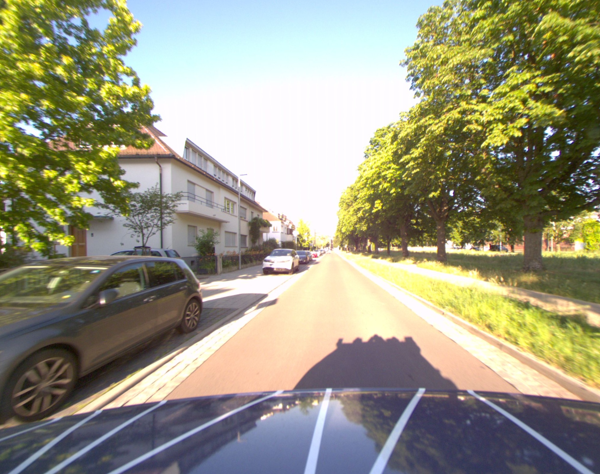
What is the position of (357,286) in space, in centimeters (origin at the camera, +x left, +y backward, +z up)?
(-273, -1248, -232)

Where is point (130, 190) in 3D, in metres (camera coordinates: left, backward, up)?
(4.62, -8.26, 1.25)

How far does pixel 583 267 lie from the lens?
14.2 metres

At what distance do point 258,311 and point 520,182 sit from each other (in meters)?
11.6

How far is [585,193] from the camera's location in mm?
11195

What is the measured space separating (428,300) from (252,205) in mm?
29733

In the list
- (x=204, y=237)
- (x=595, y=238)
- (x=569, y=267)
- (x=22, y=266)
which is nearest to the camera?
(x=22, y=266)

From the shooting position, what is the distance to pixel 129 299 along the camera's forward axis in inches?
165

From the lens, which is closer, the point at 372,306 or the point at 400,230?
the point at 372,306

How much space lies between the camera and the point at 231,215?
89.6 ft

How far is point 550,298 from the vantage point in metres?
7.15

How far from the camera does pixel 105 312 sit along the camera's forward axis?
11.3 feet

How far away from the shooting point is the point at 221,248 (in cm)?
2474

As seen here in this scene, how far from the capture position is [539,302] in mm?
6988

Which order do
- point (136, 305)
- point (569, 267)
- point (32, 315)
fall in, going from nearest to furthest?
point (32, 315) < point (136, 305) < point (569, 267)

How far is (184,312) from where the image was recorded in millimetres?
5247

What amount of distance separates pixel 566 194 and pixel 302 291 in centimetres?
1320

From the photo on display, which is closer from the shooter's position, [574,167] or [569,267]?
[574,167]

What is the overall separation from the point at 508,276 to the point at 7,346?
47.1ft

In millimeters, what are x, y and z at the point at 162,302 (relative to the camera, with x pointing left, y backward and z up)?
(2168, -4600, -1055)

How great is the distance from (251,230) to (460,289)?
1098 inches

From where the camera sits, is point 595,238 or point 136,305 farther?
point 595,238

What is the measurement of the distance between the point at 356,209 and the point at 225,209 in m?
14.1
